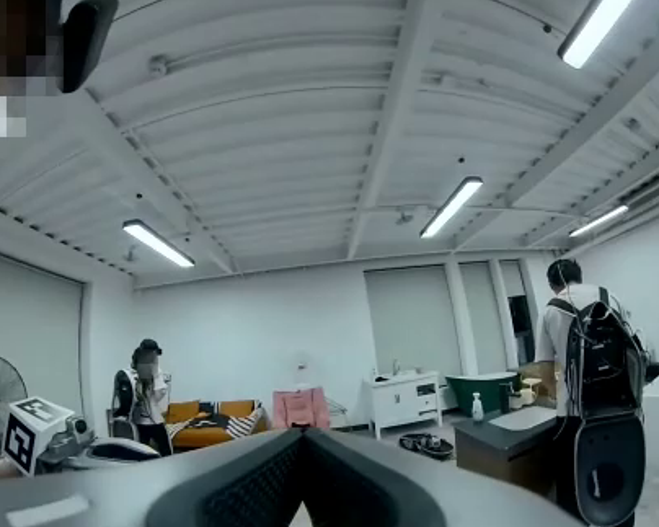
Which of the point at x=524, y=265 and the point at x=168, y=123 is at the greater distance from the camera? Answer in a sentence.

My answer is the point at x=524, y=265.

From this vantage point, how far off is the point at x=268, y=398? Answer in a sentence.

I'd estimate 3.39 m.

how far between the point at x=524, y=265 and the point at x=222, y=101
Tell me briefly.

roughly 5.86 m

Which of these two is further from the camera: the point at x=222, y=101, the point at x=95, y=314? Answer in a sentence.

The more distant is the point at x=95, y=314.

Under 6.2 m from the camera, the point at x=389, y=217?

yes

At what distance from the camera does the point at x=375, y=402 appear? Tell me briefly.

Roughly 3.05 m.

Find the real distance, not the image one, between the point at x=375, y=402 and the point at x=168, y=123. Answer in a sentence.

It's about 3.78 m.

